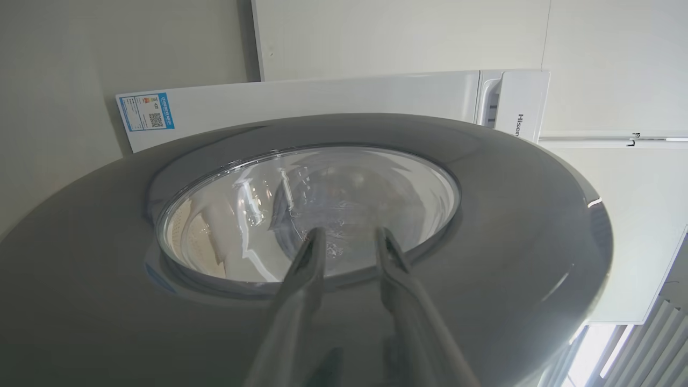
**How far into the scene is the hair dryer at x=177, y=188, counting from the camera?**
I can't see the hair dryer here.

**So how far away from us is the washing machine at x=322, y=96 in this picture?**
about 0.425m

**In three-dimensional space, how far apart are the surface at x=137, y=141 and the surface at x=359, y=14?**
about 0.723m

